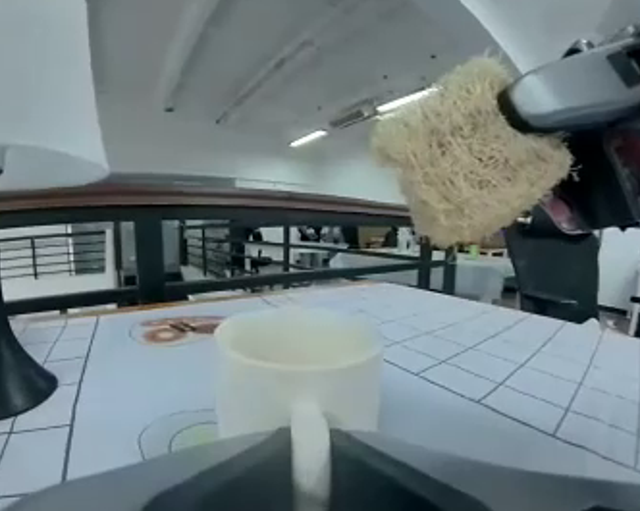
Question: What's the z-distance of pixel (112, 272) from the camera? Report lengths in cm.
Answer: Around 402.8 cm.

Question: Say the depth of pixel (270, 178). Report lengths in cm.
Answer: Maybe 618.2 cm.

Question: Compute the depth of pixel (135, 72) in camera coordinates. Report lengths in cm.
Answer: Somewhere near 359.8 cm.

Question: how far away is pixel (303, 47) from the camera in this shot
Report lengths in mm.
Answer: About 3422 mm from the camera.

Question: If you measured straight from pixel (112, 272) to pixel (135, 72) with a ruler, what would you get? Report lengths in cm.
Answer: Best guess: 314.2 cm.

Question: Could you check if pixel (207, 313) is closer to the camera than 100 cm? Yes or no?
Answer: Yes

